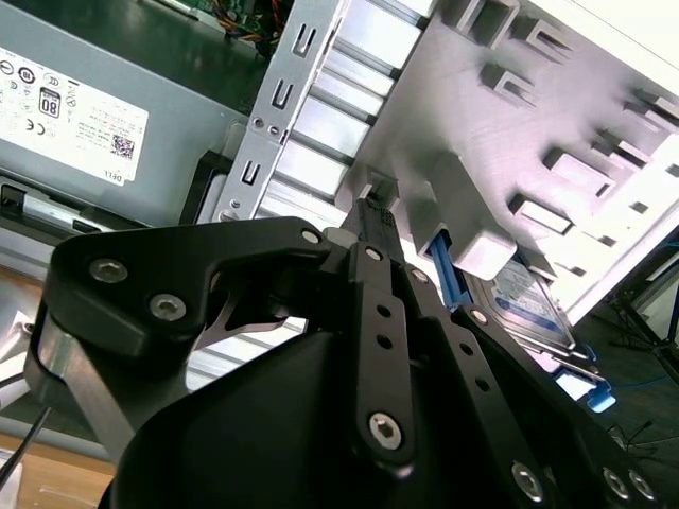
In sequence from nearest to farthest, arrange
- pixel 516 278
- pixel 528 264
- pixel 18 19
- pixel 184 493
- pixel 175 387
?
pixel 184 493 → pixel 175 387 → pixel 18 19 → pixel 516 278 → pixel 528 264

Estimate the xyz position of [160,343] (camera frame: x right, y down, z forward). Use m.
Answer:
(-0.029, 0.015, 0.068)

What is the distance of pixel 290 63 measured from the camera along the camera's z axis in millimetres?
162

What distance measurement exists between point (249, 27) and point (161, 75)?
137mm

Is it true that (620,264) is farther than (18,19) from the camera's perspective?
Yes

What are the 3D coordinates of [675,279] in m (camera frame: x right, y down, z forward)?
(1.009, 0.082, 1.243)

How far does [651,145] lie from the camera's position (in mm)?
342

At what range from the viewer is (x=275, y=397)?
2.73 inches

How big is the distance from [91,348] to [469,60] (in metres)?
0.322

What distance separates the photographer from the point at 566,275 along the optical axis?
0.421m

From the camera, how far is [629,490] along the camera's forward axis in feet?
0.253

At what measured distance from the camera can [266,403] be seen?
0.067 metres

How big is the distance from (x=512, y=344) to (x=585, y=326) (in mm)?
1638

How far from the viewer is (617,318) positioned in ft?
4.595

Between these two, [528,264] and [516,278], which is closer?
[516,278]

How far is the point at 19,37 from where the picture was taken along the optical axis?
0.173m

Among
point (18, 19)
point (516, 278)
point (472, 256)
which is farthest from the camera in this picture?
point (516, 278)

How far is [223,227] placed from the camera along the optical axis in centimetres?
10.2

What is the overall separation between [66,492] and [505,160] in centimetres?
106.0

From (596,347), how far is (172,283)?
5.928 ft

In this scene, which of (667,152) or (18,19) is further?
(667,152)

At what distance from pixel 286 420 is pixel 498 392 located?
0.044 m

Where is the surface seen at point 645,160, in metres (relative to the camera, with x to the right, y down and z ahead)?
(0.240, -0.072, 0.325)
